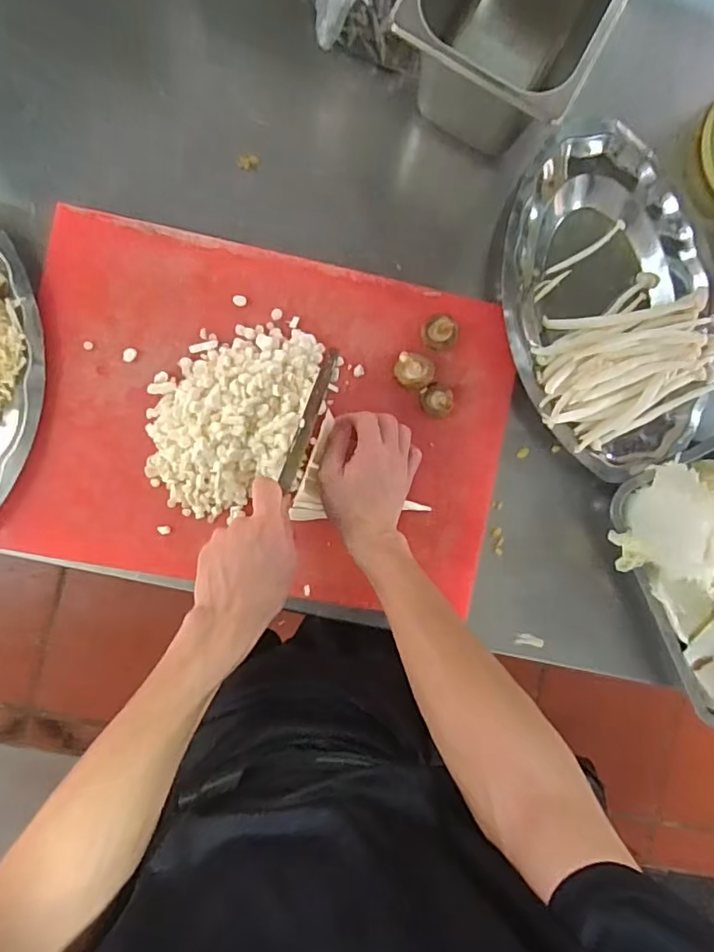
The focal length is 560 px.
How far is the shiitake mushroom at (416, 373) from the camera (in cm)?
58.8
